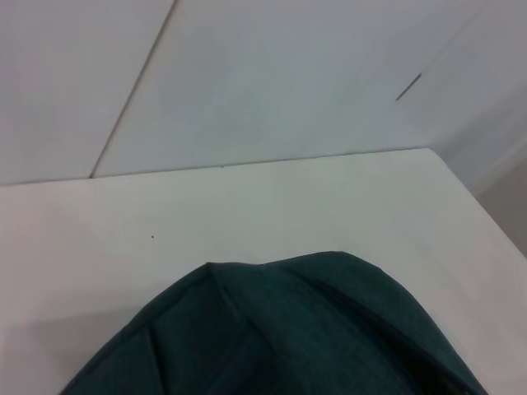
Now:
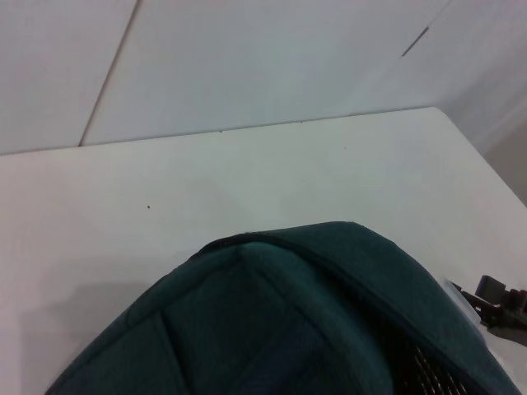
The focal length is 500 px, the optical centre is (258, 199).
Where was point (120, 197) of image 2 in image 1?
[126, 227]
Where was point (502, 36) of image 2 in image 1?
[493, 83]
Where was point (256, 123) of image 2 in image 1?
[257, 160]
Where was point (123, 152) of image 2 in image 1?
[131, 184]
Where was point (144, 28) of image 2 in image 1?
[157, 72]
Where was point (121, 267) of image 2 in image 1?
[125, 293]
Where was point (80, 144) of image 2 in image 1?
[90, 176]
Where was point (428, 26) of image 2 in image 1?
[421, 73]
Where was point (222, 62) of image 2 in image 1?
[227, 103]
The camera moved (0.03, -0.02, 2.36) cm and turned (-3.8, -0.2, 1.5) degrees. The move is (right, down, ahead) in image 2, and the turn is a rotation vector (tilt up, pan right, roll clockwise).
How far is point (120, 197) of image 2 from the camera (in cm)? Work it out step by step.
In image 1: (126, 227)
Lens distortion: small
Corrected for the turn = (126, 227) rotated by (3.8, 0.2, -1.5) degrees = (128, 197)
Shift in x = 128 - 120 = 8 px, too small to triangulate
Depth by eye ≈ 40.2 cm
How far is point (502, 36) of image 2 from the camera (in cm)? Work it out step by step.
In image 1: (493, 83)
Lens distortion: small
Corrected for the turn = (493, 83) rotated by (3.8, 0.2, -1.5) degrees = (496, 41)
Shift in x = 496 - 502 = -6 px, too small to triangulate
Depth by eye ≈ 73.2 cm
